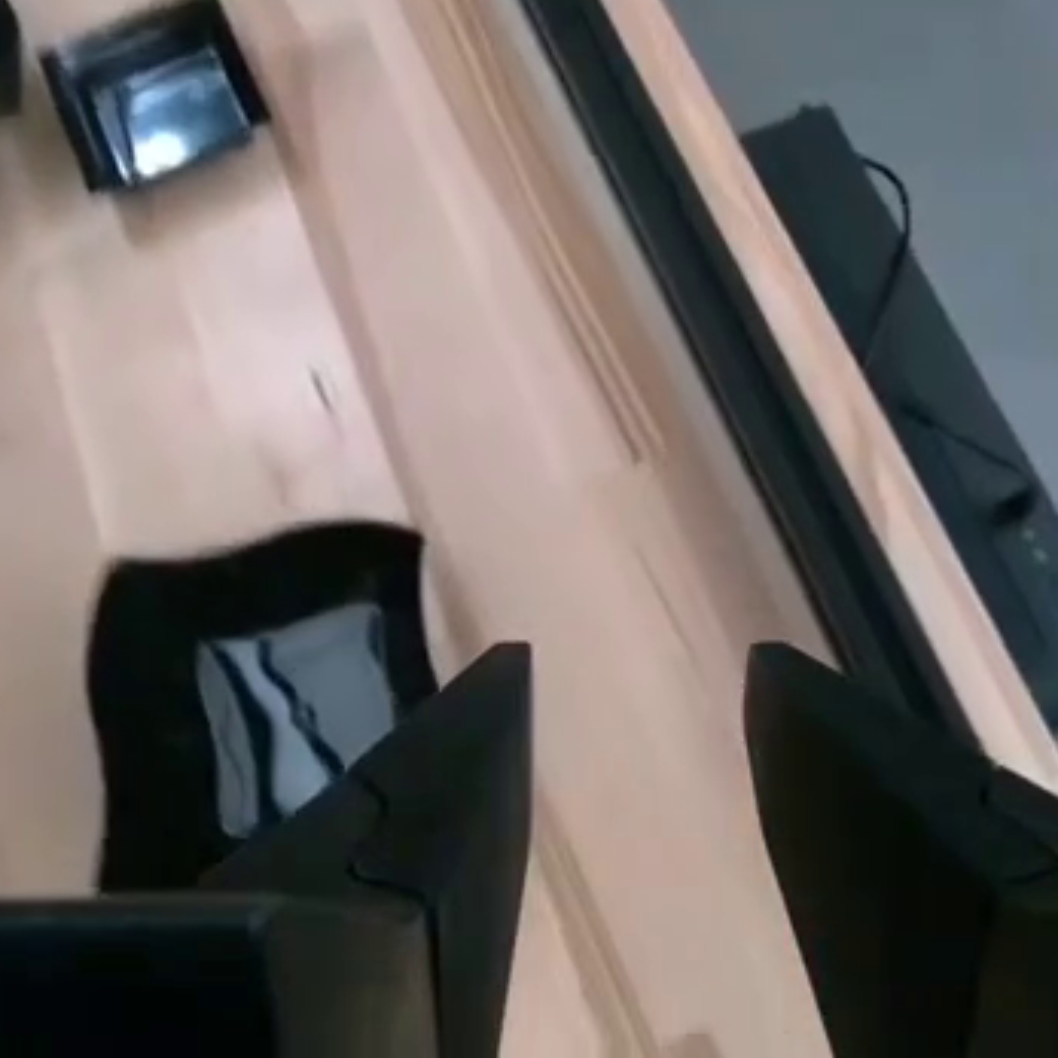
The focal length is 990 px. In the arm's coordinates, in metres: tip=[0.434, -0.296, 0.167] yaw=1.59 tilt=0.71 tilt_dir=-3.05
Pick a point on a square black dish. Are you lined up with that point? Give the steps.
Square black dish: at (157, 96)
Going straight down, the gripper lands at: (634, 792)
Gap right in the picture ≈ -0.150 m
Gap up in the picture ≈ 0.216 m
Picture right, in the arm's axes = (cos(yaw), sin(yaw)) = (cos(1.59), sin(1.59)) = (-0.019, 1.000)
Picture up, in the arm's axes = (-sin(yaw), cos(yaw)) = (-1.000, -0.019)
Move = gap right × picture right + gap up × picture up = -0.150 × (-0.019, 1.000) + 0.216 × (-1.000, -0.019) = (-0.213, -0.154) m
Target = tip + move = (0.434, -0.296) + (-0.213, -0.154) = (0.221, -0.450) m
Distance to move = √((-0.213)² + (-0.154)²) = 0.263 m
Lined up (within 0.02 m)? 0.263 ≥ 0.02, so no
